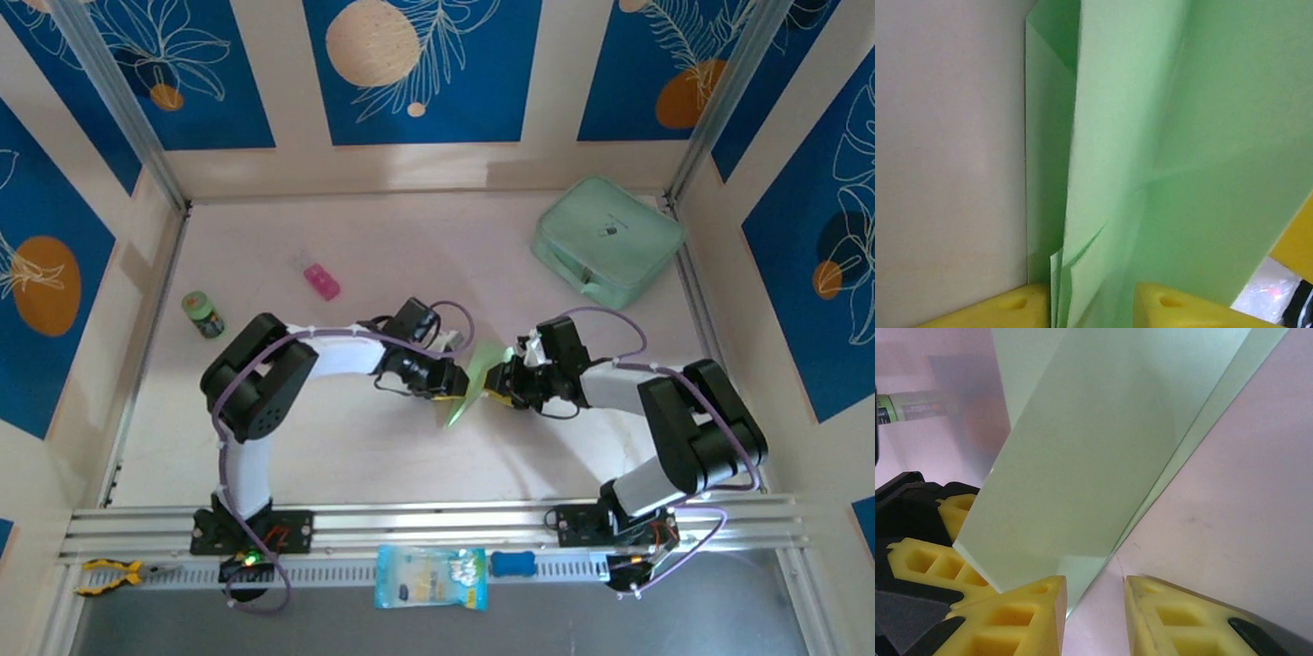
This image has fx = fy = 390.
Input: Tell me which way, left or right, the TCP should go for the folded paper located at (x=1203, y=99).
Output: Right.
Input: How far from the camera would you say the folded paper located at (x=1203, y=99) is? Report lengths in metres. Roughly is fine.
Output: Roughly 0.09 metres.
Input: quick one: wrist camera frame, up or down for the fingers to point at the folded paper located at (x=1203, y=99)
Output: Up.
